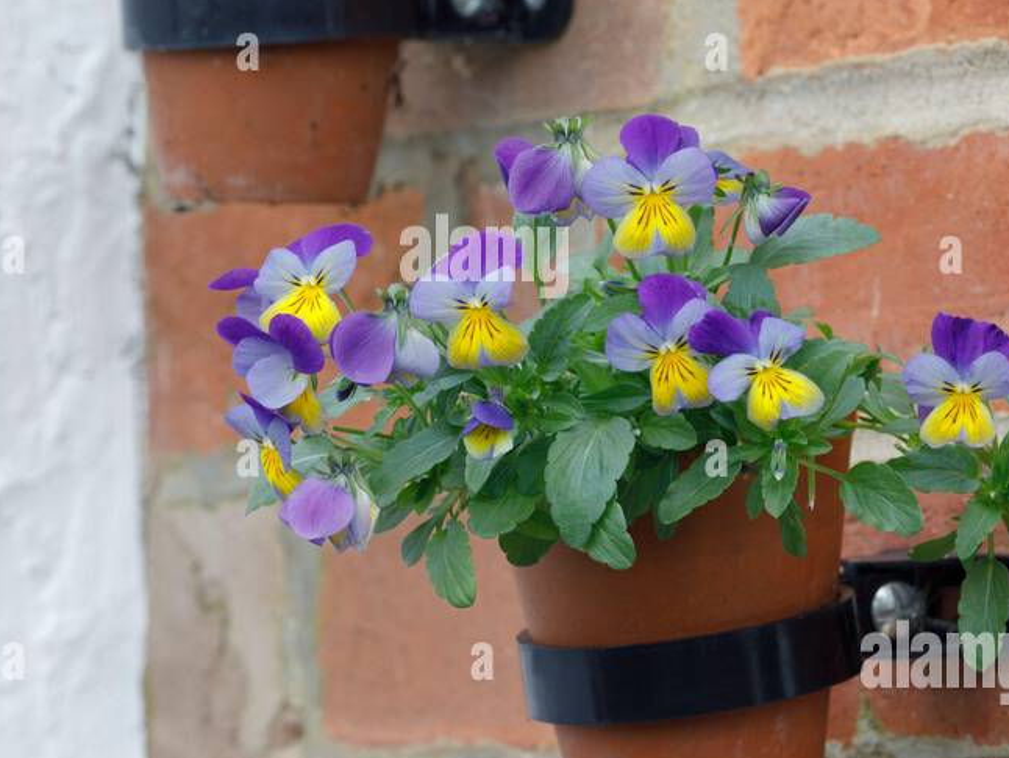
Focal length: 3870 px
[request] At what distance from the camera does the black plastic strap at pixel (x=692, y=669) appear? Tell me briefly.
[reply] That's 0.892 m.
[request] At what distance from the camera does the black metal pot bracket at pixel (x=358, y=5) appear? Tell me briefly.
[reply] That's 1.008 m.
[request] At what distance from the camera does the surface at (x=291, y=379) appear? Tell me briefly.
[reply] That's 0.873 m.
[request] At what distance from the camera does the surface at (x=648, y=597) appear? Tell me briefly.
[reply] That's 0.893 m.
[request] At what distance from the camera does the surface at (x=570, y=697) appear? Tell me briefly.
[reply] That's 0.902 m.
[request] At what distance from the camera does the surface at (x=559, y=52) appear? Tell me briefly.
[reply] That's 1.047 m.
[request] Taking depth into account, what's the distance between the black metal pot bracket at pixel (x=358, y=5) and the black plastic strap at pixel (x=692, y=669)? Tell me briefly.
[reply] About 0.215 m apart.
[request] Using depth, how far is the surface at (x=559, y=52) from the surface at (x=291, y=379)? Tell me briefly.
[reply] ~0.204 m
